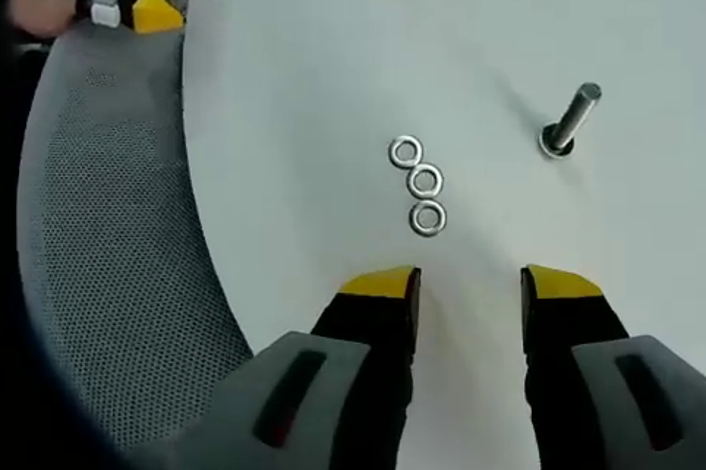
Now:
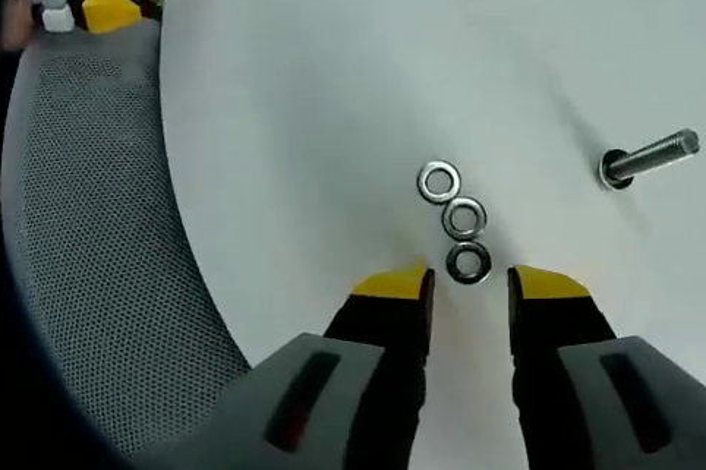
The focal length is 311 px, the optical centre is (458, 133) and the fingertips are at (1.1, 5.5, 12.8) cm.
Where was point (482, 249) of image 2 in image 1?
[441, 208]
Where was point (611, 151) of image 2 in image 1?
[549, 126]
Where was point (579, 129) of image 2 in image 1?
[526, 116]
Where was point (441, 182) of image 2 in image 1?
[407, 151]
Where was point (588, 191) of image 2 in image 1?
[533, 163]
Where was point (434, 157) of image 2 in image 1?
[403, 134]
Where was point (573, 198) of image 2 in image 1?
[521, 169]
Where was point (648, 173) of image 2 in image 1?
[575, 132]
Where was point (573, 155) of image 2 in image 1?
[521, 137]
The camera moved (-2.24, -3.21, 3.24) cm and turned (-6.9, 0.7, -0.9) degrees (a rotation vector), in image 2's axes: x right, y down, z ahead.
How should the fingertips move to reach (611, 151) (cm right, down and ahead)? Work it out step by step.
Same point in image 1: (549, 126)
Lens distortion: too large to triangulate
Estimated depth ≈ 13.4 cm
Right of the camera ≈ 7.2 cm
Down from the camera ≈ 0.9 cm
From the fingertips = (right, down, depth) − fingertips = (7.2, 0.9, 13.4) − (1.1, 5.5, 12.8) = (6.1, -4.6, 0.6) cm
Between the fingers? no
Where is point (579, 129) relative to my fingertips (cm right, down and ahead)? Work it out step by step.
Same point in image 1: (526, 116)
Lens distortion: too large to triangulate
Estimated depth ≈ 14.4 cm
Right of the camera ≈ 5.9 cm
Down from the camera ≈ -0.2 cm
From the fingertips = (right, down, depth) − fingertips = (5.9, -0.2, 14.4) − (1.1, 5.5, 12.8) = (4.8, -5.7, 1.6) cm
Between the fingers? no
